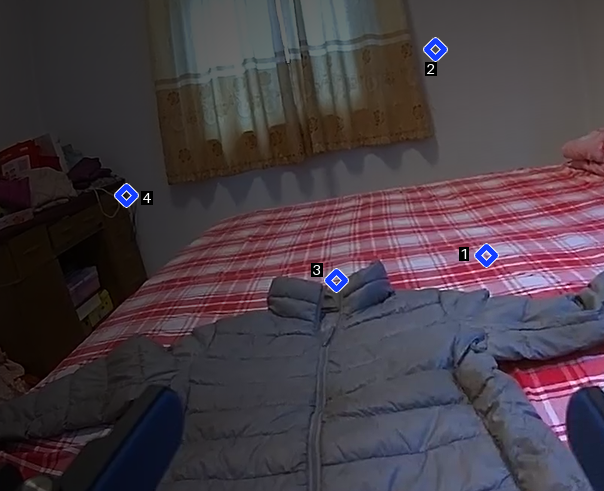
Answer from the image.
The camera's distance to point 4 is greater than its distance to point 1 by 176 centimetres.
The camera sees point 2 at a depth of 214 centimetres.
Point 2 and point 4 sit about 189 centimetres from each other.
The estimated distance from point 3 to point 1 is 28 centimetres.
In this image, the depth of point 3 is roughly 86 centimetres.
